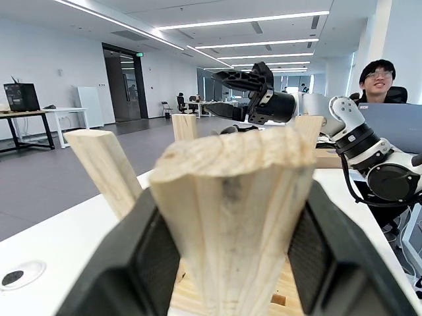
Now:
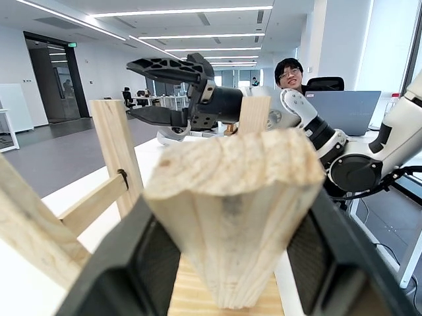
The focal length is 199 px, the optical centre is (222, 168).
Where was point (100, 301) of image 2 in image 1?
on the gripper
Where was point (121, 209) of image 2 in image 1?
hidden
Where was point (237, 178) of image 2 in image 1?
moved
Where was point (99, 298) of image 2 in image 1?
on the gripper
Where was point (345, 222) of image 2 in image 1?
on the gripper
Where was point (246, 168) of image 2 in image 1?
moved
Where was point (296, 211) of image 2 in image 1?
on the gripper
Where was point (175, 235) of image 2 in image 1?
on the gripper
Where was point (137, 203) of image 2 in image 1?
on the gripper
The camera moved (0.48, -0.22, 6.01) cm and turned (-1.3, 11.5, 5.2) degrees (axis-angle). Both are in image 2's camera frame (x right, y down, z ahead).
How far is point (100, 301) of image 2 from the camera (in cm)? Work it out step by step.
Same point in image 1: it moves with the camera, so can't triangulate
Depth ≈ 4.6 cm
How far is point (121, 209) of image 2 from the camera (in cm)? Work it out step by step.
Same point in image 1: hidden, so can't triangulate
Depth ≈ 25.3 cm
